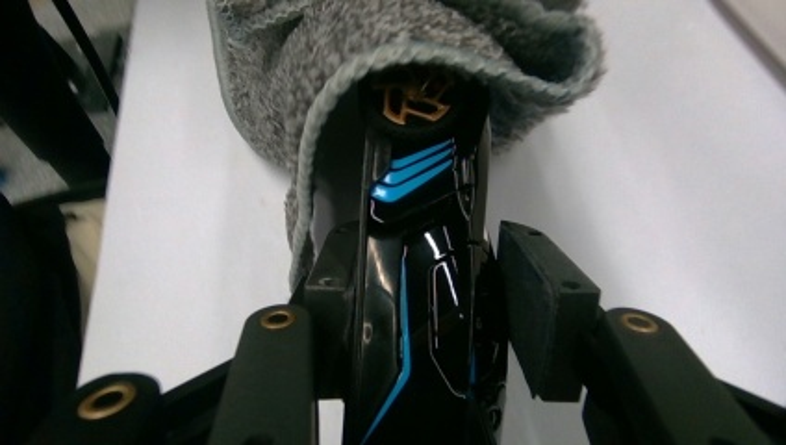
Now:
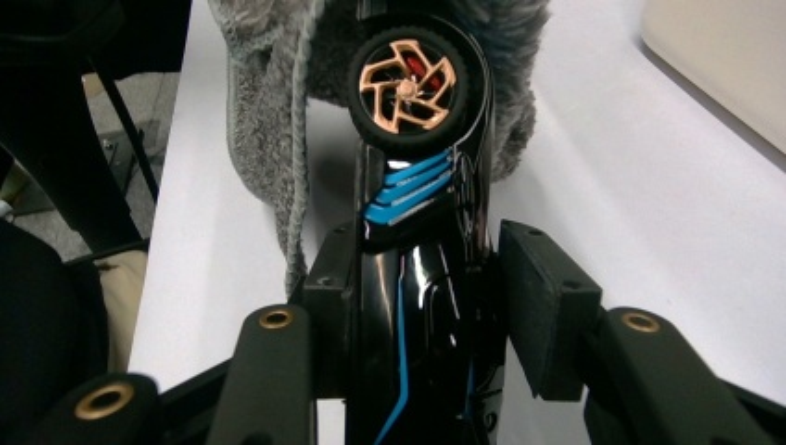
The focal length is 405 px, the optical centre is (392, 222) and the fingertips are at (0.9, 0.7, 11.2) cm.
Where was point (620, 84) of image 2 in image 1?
[676, 40]
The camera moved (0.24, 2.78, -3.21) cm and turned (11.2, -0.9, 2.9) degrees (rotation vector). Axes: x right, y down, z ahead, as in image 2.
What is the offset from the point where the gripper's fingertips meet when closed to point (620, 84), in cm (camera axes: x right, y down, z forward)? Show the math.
In image 1: (676, 40)
Lens distortion: small
With the camera's turn undone = (676, 40) rotated by (-11.2, 0.9, -2.9) degrees = (659, 114)
Shift in x = 659 - 620 = 39 px
Pixels from centre = 659 - 392 = 267 px
Depth = (focal length · move right - pixels from centre · move ahead) / shift = (405 · 0.24 - 267 · (-3.21)) / 39 = (97.2 - (-857.07)) / 39 = 954.27 / 39 = 24.5 cm
Right of the camera = (x - centre x) · depth / focal length = (620 - 392) · 24.5 / 405 = 13.8 cm
Down from the camera = (y - centre y) · depth / focal length = (84 - 222) · 24.5 / 405 = -8.3 cm
Offset = (right, down, depth) - fingertips = (13.8, -8.3, 24.5) - (0.9, 0.7, 11.2) = (12.9, -9.0, 13.3) cm
Between the fingers? no
